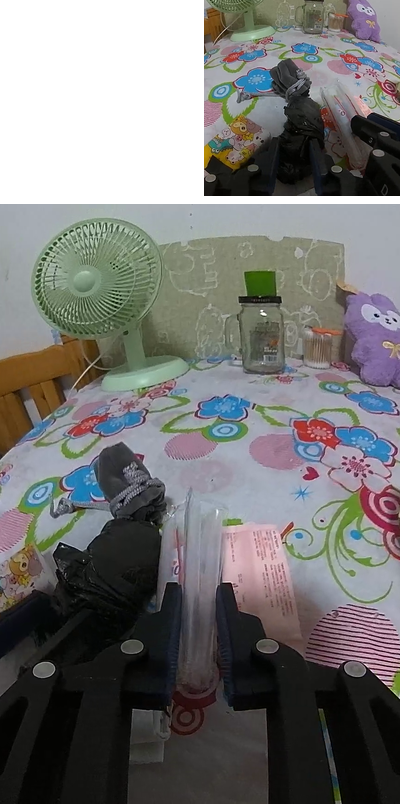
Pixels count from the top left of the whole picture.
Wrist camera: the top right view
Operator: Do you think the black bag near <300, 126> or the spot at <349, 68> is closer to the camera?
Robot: The black bag near <300, 126>
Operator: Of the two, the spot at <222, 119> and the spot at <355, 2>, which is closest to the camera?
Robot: The spot at <222, 119>
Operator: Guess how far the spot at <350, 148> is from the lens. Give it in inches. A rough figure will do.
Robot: About 5 inches
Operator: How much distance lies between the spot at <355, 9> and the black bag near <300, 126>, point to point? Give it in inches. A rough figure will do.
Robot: About 23 inches
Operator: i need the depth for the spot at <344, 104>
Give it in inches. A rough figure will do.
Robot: About 6 inches
